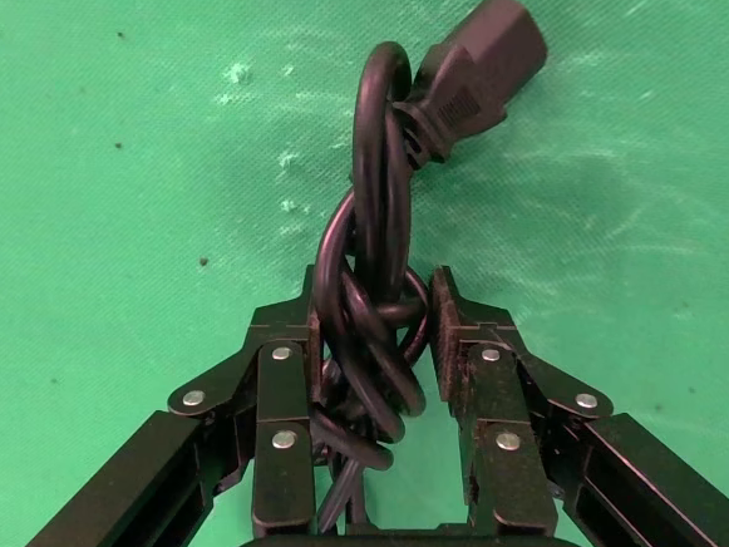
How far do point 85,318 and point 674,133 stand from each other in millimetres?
219

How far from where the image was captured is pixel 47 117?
0.623 ft

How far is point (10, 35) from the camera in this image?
7.16 inches

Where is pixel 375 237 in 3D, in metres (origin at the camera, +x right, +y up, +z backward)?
(0.003, 0.009, -0.144)

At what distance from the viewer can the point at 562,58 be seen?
165 millimetres

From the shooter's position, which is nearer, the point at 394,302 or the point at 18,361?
the point at 394,302

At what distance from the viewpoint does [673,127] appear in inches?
6.59

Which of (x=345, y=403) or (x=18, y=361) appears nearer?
(x=345, y=403)

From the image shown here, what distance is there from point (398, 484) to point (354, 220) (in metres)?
0.126

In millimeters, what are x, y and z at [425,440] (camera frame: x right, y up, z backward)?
(24, -65, -213)

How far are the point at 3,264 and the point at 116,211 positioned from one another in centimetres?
5.7

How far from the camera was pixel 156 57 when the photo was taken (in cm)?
17.9

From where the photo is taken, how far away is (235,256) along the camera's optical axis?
198mm

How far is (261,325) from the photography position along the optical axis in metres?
0.139

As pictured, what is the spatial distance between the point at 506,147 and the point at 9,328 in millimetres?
207

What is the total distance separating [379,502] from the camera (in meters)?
0.225

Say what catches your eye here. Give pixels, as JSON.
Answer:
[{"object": "power cord", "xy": [380, 173]}]
